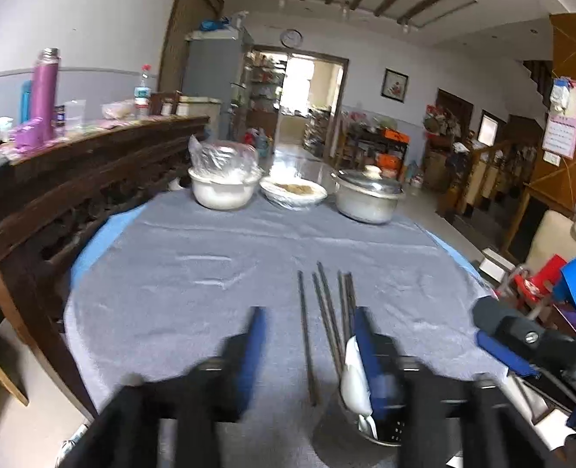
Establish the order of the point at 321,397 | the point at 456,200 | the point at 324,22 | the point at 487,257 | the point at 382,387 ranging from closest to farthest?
the point at 382,387 < the point at 321,397 < the point at 487,257 < the point at 456,200 < the point at 324,22

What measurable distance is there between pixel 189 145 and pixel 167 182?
0.252 meters

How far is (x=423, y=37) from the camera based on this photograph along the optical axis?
10.343 feet

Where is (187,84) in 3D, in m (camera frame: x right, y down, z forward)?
(-1.219, -1.781, 2.636)

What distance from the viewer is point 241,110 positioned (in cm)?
350.7

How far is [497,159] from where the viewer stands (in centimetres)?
260.1

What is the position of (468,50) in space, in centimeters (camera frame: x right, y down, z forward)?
(320.0, -345.8, 312.9)

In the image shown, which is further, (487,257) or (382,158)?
(382,158)

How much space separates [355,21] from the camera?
131.52 inches

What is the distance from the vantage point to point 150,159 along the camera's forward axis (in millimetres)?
645

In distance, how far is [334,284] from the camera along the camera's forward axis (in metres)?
0.435

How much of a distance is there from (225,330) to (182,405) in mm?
269

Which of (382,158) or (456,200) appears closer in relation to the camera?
(456,200)

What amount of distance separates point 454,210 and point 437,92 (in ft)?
9.293

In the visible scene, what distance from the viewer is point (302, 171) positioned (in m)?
3.733

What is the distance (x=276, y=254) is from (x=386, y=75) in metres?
4.951

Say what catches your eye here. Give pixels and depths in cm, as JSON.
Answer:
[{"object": "worktop", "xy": [204, 278], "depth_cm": 40.0}, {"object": "chopsticks", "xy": [333, 316], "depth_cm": 36.3}]

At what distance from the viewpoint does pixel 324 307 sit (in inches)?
14.93
